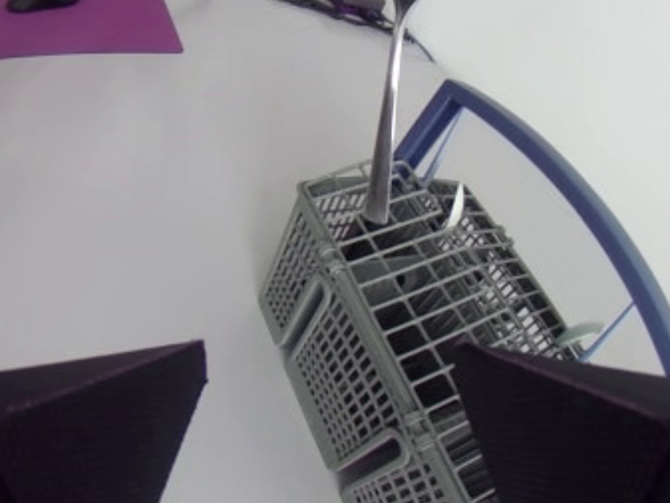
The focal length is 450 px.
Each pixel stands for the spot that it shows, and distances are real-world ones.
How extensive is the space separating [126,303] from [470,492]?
25.8cm

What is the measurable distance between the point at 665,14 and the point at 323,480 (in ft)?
2.494

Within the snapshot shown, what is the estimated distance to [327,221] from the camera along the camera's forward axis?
0.263 m

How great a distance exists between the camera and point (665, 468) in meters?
0.038

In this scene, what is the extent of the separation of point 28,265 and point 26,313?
0.141 ft

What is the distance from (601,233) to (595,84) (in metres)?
0.617

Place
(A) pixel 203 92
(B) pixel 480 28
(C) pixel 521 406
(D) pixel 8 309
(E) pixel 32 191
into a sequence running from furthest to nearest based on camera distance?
(B) pixel 480 28
(A) pixel 203 92
(E) pixel 32 191
(D) pixel 8 309
(C) pixel 521 406

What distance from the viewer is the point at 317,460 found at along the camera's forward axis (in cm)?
28.2

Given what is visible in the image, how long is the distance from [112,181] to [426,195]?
274 mm

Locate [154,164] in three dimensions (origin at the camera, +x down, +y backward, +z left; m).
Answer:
(-0.083, -0.406, 0.175)

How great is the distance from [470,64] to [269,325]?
0.750m

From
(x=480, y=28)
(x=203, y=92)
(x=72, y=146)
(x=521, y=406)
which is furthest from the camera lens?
(x=480, y=28)

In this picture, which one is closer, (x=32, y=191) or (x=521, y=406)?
(x=521, y=406)

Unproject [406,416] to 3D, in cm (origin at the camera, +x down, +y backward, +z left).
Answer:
(7.5, -19.4, -3.2)

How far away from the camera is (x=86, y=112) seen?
0.417 m

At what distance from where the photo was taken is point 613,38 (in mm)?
577

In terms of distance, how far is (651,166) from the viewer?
56.9cm

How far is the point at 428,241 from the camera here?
0.274 meters

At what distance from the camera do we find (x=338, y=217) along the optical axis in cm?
27.1

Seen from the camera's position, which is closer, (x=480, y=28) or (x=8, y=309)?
(x=8, y=309)

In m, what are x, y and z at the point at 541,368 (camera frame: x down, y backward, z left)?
(0.021, -0.071, -0.036)

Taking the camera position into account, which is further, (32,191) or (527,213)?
(527,213)

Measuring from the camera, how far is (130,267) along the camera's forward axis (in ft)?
1.067
